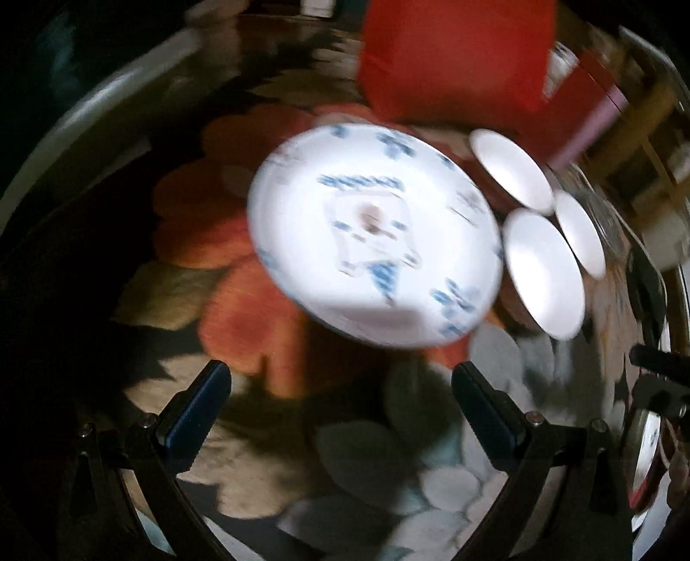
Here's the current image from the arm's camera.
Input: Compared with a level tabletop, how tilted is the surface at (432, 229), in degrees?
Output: 2
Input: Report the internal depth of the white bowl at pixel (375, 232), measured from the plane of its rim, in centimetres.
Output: 3.0
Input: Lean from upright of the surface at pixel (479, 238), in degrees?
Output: 29
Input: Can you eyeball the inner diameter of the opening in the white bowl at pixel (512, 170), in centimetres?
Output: 9.7
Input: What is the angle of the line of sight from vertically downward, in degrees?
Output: 23
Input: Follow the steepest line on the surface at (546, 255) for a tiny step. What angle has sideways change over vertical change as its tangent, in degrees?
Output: 42
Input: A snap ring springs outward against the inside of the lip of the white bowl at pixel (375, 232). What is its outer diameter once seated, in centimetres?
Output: 17.5
